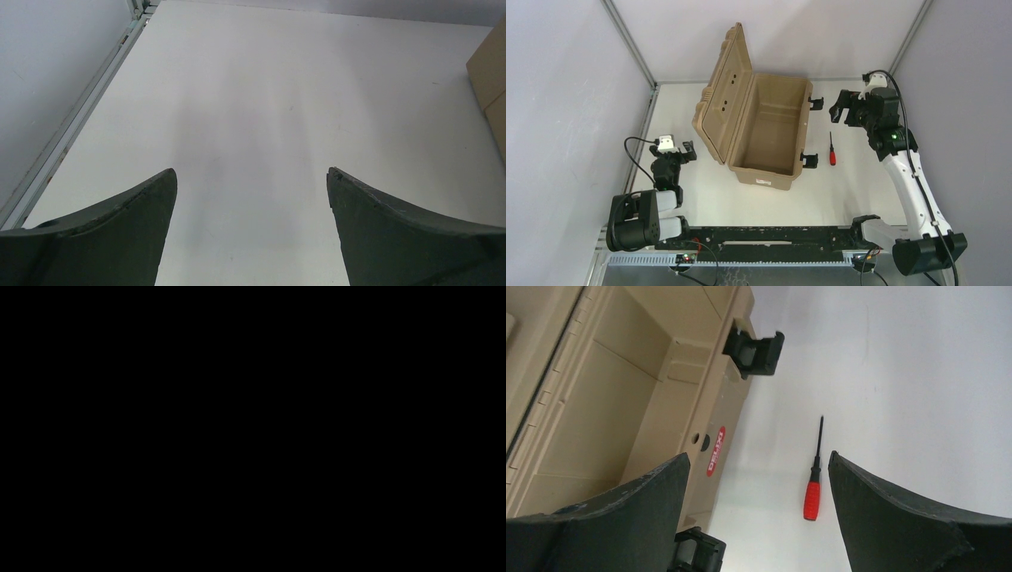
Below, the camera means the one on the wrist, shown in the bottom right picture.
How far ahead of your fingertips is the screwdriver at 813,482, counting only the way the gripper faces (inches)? 4.0
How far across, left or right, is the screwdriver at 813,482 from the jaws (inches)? right 3.2
